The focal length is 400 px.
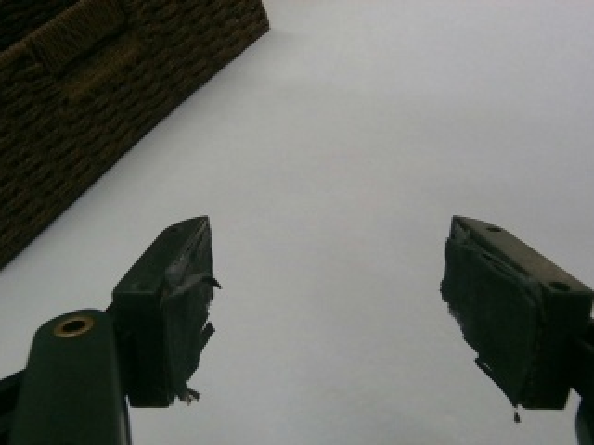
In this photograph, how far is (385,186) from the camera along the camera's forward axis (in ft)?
0.855

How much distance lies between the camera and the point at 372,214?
25.0 centimetres

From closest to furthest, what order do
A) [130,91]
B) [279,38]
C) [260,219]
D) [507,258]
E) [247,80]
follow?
[507,258] → [260,219] → [130,91] → [247,80] → [279,38]

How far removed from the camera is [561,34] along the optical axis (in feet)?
0.978

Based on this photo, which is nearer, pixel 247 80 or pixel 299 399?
pixel 299 399

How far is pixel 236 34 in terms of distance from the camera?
1.386 ft

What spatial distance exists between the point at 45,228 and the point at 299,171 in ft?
0.765

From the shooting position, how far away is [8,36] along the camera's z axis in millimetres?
485

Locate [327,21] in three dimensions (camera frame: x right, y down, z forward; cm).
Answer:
(3.2, -21.1, 42.1)

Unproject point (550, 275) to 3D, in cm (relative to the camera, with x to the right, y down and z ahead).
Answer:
(4.6, 1.0, 7.3)

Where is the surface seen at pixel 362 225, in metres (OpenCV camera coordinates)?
(0.040, 0.002, 0.247)

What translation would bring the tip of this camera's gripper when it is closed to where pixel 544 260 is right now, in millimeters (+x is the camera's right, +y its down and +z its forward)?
(41, 1, -33)

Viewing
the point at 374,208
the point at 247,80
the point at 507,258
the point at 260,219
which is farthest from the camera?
the point at 247,80

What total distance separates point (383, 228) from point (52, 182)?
0.279 meters

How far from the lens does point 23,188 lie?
32.3 cm

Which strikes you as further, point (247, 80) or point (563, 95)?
point (247, 80)

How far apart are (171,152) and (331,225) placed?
7.20 inches

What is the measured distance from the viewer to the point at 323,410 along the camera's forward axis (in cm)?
19.0

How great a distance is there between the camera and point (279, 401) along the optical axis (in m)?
0.199

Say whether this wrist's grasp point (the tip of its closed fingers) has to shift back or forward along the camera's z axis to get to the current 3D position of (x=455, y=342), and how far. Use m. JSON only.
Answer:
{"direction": "forward", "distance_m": 0.078}

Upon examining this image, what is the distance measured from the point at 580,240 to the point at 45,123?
37.4 centimetres

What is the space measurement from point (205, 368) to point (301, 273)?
0.248 feet

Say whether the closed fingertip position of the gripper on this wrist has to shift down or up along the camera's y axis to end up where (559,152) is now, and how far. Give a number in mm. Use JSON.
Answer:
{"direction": "up", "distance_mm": 47}

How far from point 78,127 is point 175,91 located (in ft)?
0.325

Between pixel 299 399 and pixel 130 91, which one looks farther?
pixel 130 91

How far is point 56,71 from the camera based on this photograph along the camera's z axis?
0.314 metres

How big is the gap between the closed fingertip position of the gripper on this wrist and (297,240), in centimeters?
14.4
